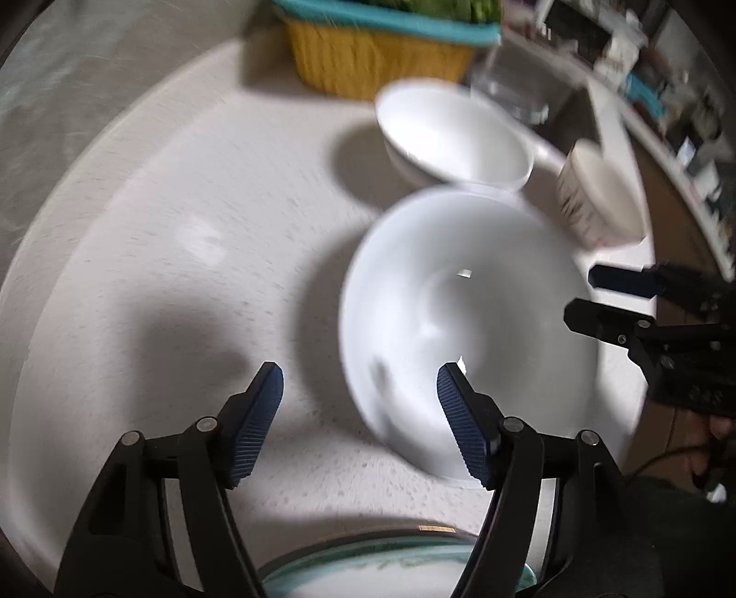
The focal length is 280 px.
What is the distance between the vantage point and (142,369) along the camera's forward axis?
0.428 ft

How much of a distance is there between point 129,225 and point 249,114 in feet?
0.450

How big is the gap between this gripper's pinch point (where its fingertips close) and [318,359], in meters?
0.025

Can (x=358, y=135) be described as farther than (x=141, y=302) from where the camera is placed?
Yes

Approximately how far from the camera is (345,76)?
204 mm

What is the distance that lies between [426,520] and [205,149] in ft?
0.978

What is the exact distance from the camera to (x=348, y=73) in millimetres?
200

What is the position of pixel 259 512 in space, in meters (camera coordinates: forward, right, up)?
(0.114, -0.053, -0.113)

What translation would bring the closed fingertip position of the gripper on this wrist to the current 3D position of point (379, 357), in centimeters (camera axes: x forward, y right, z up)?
(0.8, 1.1, 0.6)

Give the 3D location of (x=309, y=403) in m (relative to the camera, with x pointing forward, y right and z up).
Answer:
(0.137, -0.025, -0.053)

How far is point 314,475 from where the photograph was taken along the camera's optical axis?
0.124 meters

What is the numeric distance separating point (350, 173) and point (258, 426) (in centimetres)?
16.6

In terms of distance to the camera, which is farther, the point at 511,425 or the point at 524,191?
the point at 524,191

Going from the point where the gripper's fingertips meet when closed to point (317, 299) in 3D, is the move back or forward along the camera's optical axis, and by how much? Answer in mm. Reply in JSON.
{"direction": "forward", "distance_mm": 24}

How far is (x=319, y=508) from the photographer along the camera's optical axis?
0.388ft

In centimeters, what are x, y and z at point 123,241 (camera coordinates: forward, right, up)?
(15.3, -17.2, 4.2)

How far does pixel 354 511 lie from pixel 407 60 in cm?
30.8

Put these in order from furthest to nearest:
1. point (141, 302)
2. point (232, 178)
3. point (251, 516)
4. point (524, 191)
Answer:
point (524, 191) → point (232, 178) → point (141, 302) → point (251, 516)

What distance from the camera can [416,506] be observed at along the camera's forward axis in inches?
4.77

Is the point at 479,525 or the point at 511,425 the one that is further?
the point at 479,525

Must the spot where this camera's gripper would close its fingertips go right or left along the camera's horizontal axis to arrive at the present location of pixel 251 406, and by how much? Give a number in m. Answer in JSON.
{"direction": "left", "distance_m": 0.033}

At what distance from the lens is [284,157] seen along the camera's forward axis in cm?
18.4

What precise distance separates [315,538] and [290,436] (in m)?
0.062

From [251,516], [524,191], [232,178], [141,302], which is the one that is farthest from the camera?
[524,191]

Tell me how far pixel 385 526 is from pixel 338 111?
0.978 feet

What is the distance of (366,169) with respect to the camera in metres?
0.186

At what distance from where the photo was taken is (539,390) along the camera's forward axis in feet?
0.458
